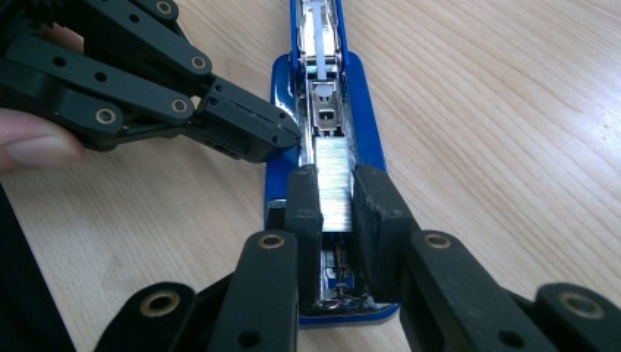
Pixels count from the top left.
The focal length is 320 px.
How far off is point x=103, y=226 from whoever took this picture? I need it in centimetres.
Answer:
14.5
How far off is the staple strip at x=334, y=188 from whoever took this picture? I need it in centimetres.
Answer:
9.6
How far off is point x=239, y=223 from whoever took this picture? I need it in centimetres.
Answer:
14.6
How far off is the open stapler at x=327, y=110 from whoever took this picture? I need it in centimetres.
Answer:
13.1
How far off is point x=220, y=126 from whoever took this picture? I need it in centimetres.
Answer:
11.7
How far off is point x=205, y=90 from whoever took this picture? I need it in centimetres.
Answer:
11.9
